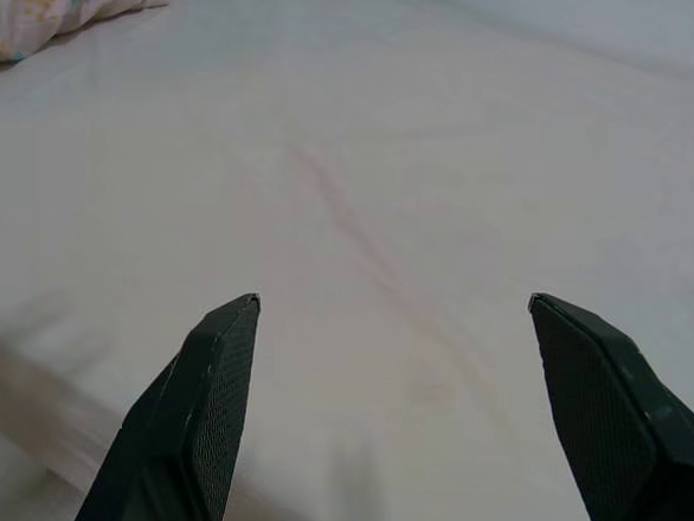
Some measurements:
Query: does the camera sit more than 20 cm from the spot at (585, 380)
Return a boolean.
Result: False
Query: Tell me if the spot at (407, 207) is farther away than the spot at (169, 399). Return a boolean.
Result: True
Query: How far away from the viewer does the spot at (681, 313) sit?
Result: About 41.3 cm.
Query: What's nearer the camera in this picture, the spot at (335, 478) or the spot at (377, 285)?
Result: The spot at (335, 478).
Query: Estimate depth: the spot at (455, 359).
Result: About 36.3 cm.
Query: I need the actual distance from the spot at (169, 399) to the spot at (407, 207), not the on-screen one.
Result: About 41.3 cm.
